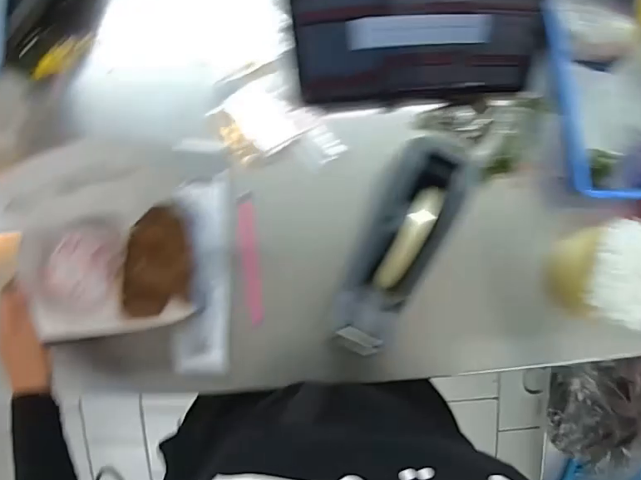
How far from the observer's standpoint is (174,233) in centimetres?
50.4

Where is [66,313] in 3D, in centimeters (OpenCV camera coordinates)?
(-26.1, 6.7, 47.5)

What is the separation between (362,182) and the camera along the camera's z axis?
517 millimetres

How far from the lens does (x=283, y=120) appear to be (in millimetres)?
509

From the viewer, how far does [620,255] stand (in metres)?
0.421

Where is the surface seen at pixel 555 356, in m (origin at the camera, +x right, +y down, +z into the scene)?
(0.399, 0.188, 0.791)

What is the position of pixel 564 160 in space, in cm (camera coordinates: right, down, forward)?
(26.1, -9.3, 50.8)

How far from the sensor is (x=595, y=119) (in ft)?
1.545

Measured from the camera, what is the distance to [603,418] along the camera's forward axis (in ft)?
3.447

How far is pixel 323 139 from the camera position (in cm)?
51.4

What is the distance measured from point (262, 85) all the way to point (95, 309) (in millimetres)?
286

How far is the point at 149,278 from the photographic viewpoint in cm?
49.9

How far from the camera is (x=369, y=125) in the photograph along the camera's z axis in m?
0.518
